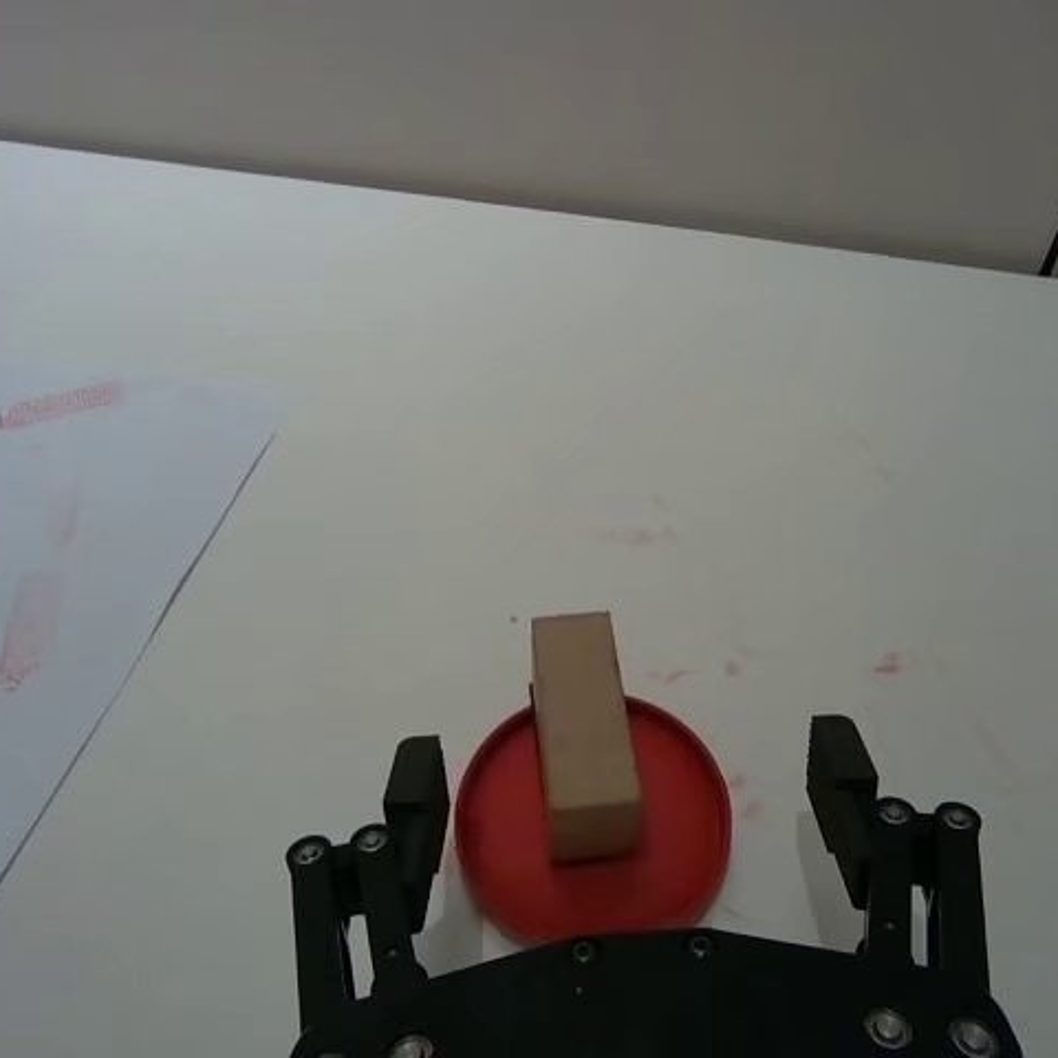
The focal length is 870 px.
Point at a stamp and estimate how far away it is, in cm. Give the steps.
Location: (580, 735)
Edges: (569, 614), (600, 857)
Apparent size = sqrt((600 - 569)^2 + (857 - 614)^2) = 245 px
Real size: about 5.5 cm
Distance from the camera = focal length * real size / apparent size = 870 * 5.5 / 245 = 19.5 cm
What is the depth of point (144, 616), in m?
0.25
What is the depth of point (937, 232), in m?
0.39
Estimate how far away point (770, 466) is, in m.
0.30
